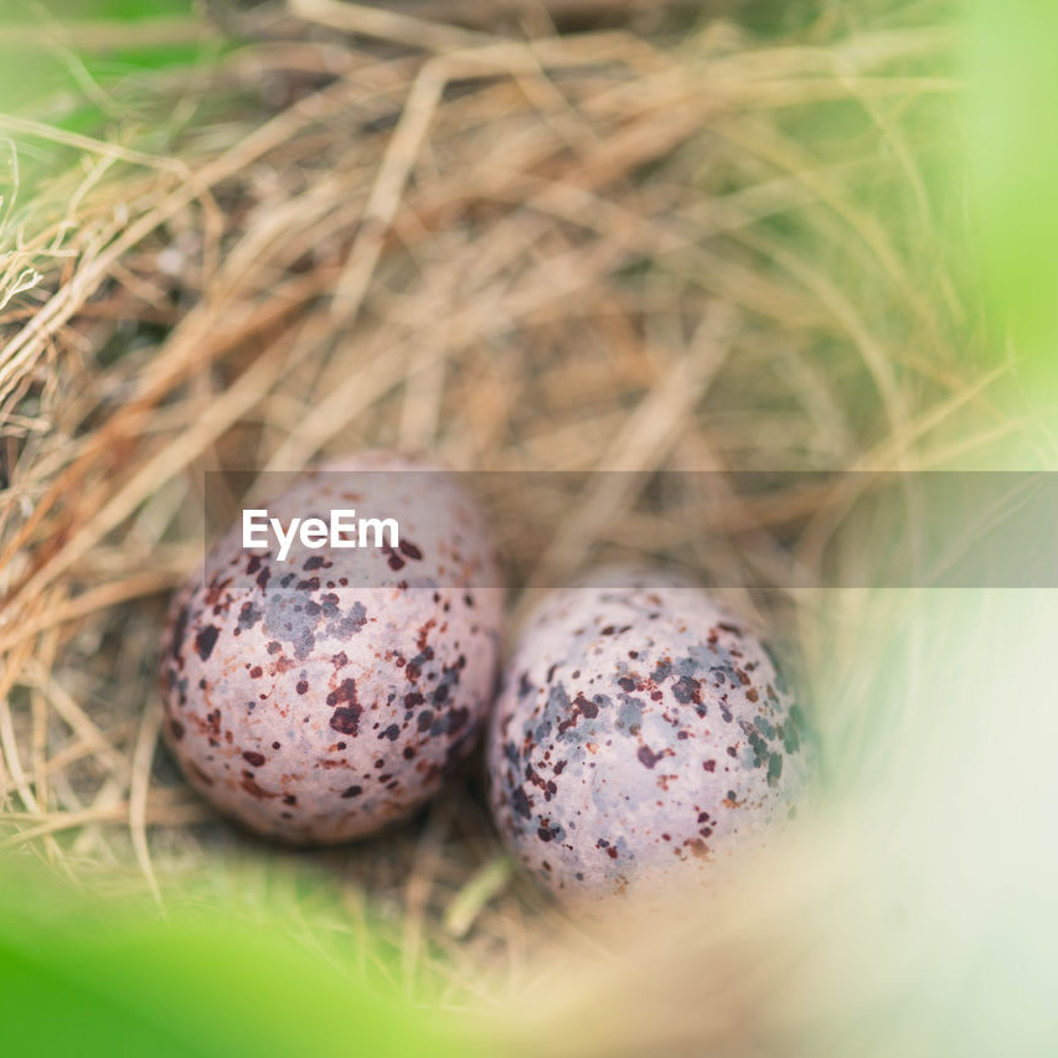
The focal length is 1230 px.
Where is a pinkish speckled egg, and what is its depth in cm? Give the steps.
Position in the image: (339, 657)
Endpoints: (233, 816), (455, 480)
Apparent span = sqrt((455 - 233)**2 + (816 - 480)**2) = 403 px
True span ~ 2.0 cm
Depth = focal length * true span / apparent span = 1230 * 2.0 / 403 = 6.1 cm
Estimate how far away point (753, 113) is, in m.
0.074
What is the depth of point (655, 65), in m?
0.075
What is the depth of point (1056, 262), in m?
0.033
